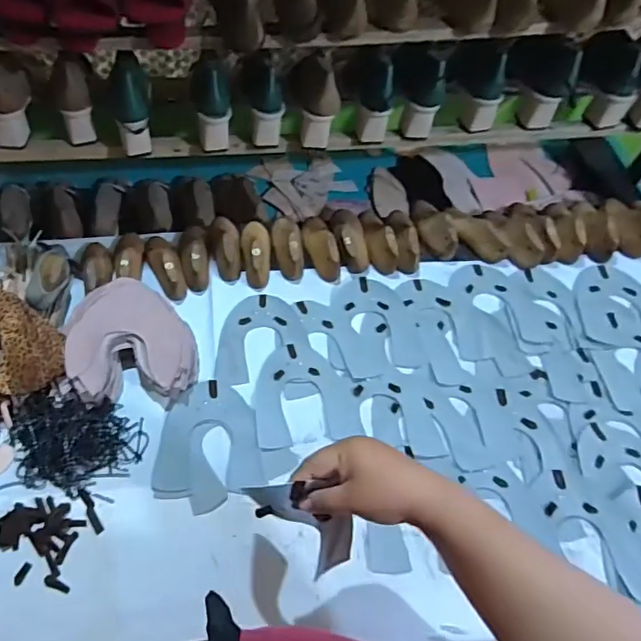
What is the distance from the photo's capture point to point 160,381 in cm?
71.9

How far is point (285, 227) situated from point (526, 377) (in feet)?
1.512

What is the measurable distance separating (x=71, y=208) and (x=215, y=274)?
0.388 metres

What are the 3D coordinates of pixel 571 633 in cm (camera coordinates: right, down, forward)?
(17.3, 22.6, 40.9)

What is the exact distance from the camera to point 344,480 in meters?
0.473

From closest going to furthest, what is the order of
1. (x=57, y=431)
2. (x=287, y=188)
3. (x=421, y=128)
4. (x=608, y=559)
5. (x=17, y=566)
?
(x=17, y=566)
(x=57, y=431)
(x=608, y=559)
(x=421, y=128)
(x=287, y=188)

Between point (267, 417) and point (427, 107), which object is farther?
point (427, 107)

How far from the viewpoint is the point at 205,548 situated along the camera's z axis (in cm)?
64.6

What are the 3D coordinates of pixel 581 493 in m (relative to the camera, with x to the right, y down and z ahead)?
(0.338, 0.237, 0.780)

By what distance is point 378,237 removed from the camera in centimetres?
94.1

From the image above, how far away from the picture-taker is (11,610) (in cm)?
54.9

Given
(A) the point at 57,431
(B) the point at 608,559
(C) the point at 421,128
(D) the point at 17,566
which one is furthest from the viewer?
(C) the point at 421,128

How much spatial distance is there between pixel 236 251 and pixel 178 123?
57.3 centimetres

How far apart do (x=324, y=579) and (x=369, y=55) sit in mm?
838

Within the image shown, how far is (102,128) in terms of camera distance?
0.869 metres

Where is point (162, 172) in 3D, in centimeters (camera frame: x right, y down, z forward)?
(-38.2, -34.6, 118.9)

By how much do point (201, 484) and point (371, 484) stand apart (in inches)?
12.64

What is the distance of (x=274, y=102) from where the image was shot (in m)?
0.904

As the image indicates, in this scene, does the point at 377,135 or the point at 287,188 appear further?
the point at 287,188

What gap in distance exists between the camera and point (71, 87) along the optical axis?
797 mm

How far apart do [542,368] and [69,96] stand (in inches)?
34.25

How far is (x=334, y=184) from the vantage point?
1.285m
